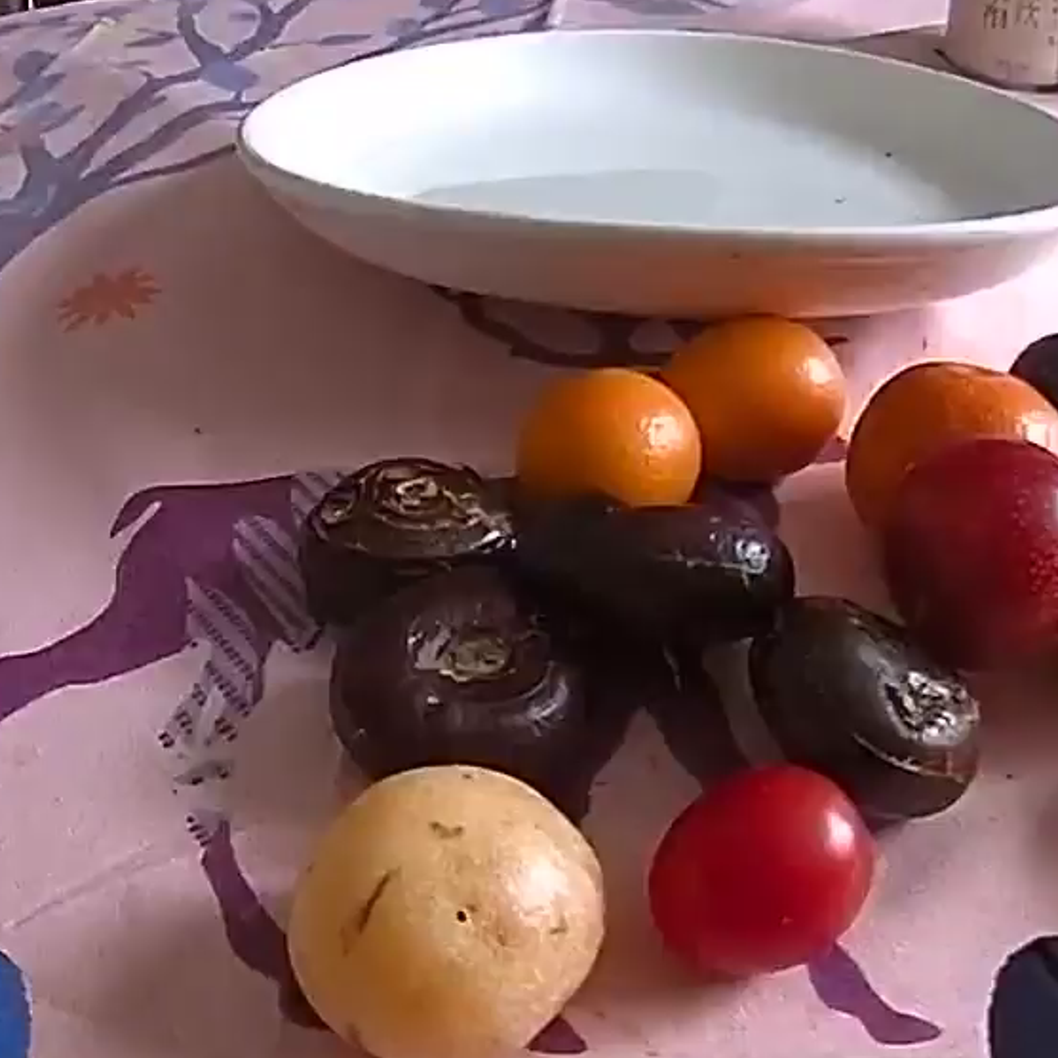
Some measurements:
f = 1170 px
Is this statement false or true: the dark brown fruit at (853, 691) is not to the right of the pale yellow round fruit at (450, 899)?
false
For a person standing opposite the camera and facing it, which side of the dark brown fruit at (853, 691) is the pale yellow round fruit at (450, 899) on from their point of view, left or right?
right
In top-left-origin pixel coordinates, is the y of the dark brown fruit at (853, 691) minus the y of the pale yellow round fruit at (450, 899) positive or negative?
negative
